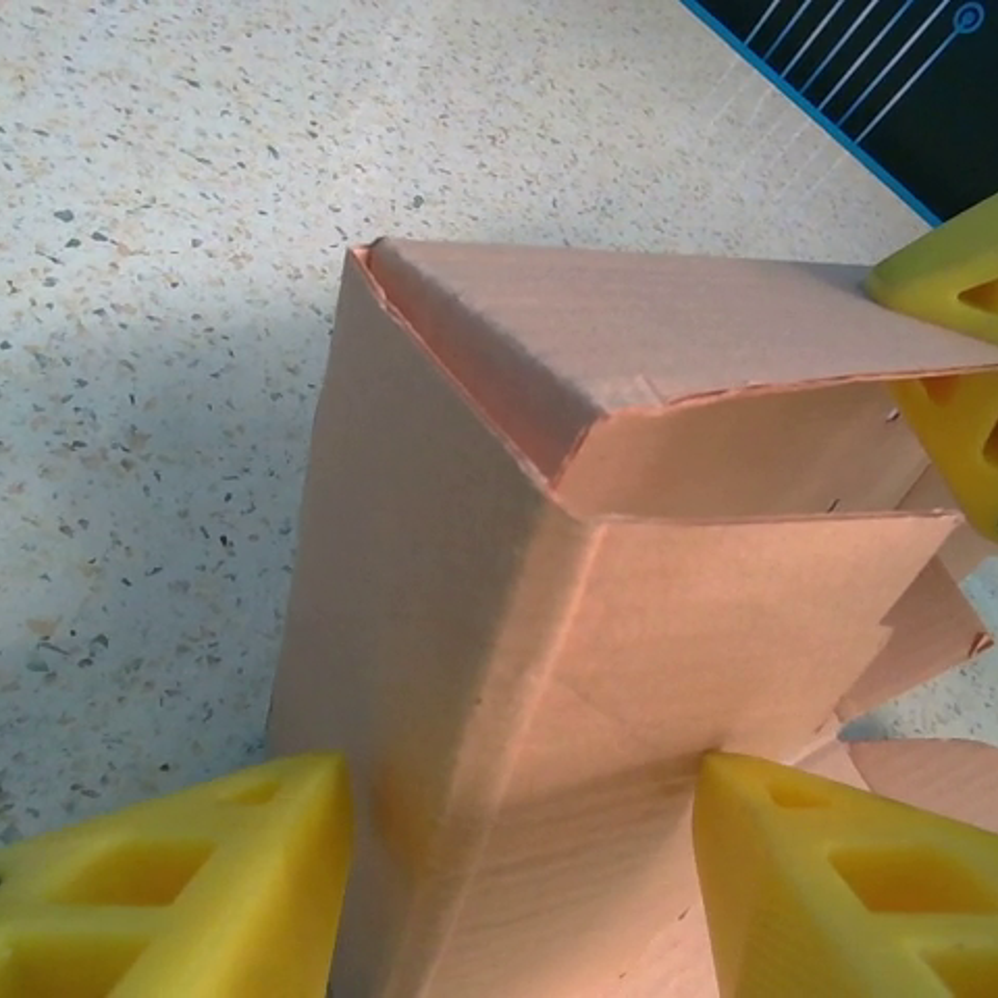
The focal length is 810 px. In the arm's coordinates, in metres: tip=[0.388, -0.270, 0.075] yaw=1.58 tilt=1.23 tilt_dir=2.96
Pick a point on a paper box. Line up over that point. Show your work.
Paper box: at (533, 689)
Spot straight below the gripper: (522, 795)
Error right in the image: about -0.013 m
Error up in the image: about -0.002 m
Image right, in the arm's axes = (cos(yaw), sin(yaw)) = (cos(1.58), sin(1.58)) = (-0.009, 1.000)
Image up, in the arm's axes = (-sin(yaw), cos(yaw)) = (-1.000, -0.009)
Move = error right * image right + error up * image up = -0.013 * (-0.009, 1.000) + (-0.002) * (-1.000, -0.009) = (0.002, -0.013) m
Goal = tip + move = (0.388, -0.270) + (0.002, -0.013) = (0.390, -0.283) m
Length of the move = sqrt(0.002^2 + (-0.013)^2) = 0.013 m
Lined up before moving (within 0.02 m)? 0.013 < 0.02, so yes
